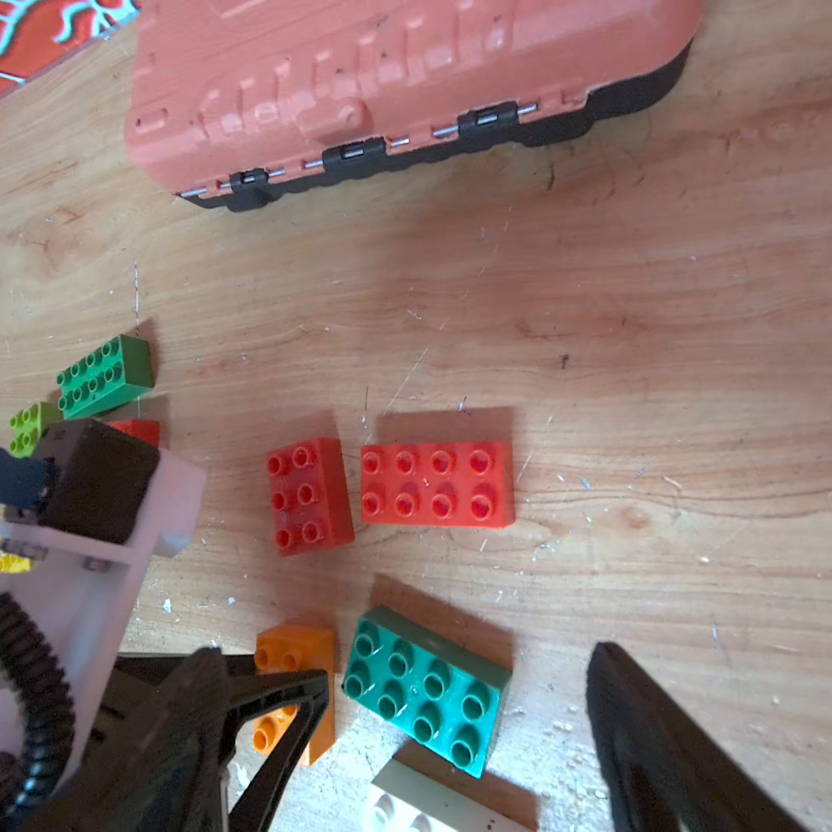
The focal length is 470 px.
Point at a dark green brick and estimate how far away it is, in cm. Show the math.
Position in the image: (434, 688)
Opposite edges: (351, 652), (496, 725)
Apparent size = √((496 - 351)² + (725 - 652)²) = 162 px
Actual size ≈ 6.2 cm
Depth = focal length · actual size / apparent size = 470 · 6.2 / 162 = 18.0 cm
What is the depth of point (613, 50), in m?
0.157
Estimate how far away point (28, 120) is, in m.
0.424
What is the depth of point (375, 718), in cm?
7.5
